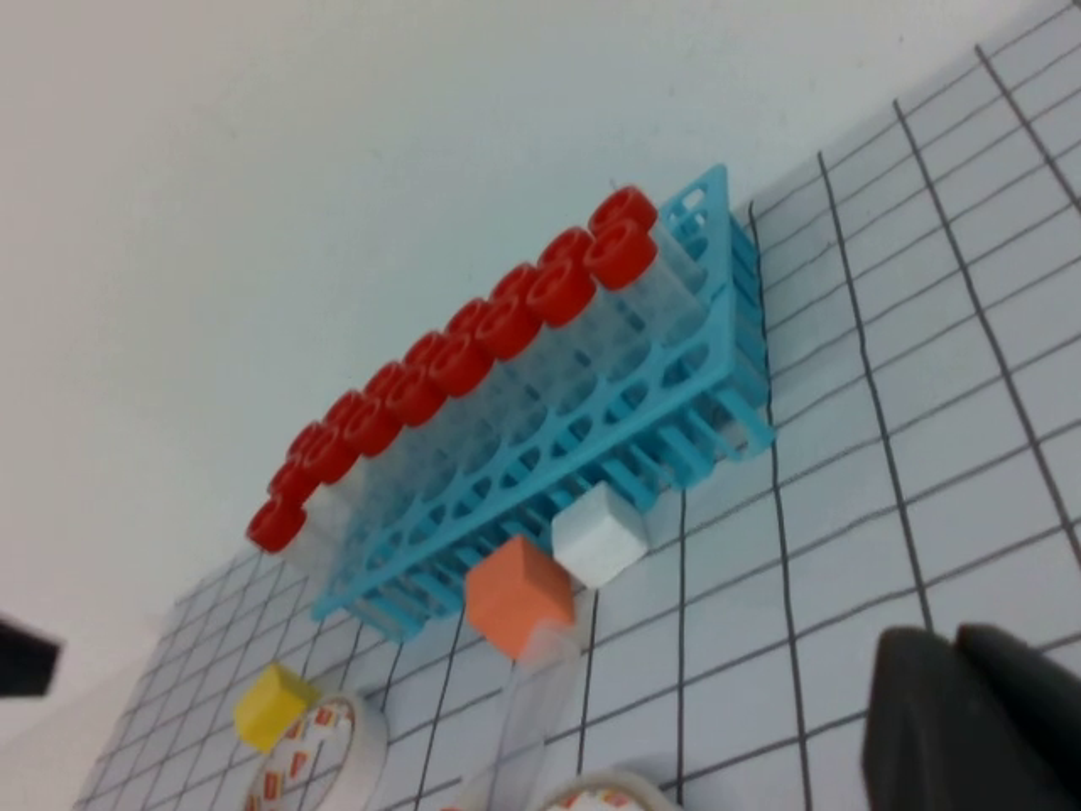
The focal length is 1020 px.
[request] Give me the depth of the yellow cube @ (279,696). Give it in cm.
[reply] 51.4 cm
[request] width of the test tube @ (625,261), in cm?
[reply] 2.5 cm
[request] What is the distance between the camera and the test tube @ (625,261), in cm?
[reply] 41.3 cm
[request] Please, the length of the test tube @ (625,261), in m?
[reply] 0.057 m
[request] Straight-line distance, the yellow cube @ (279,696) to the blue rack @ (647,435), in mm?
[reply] 235 mm
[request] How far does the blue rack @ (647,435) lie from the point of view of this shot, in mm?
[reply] 430 mm
